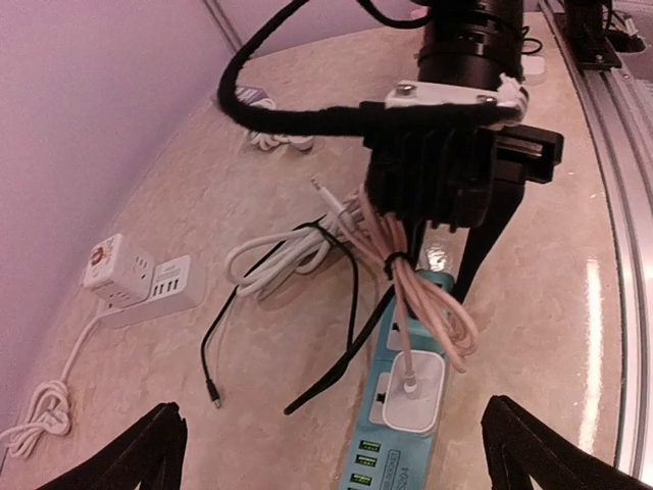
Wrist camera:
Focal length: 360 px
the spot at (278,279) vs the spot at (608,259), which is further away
the spot at (278,279)
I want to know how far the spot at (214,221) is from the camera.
around 440 mm
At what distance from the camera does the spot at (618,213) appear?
around 238 mm
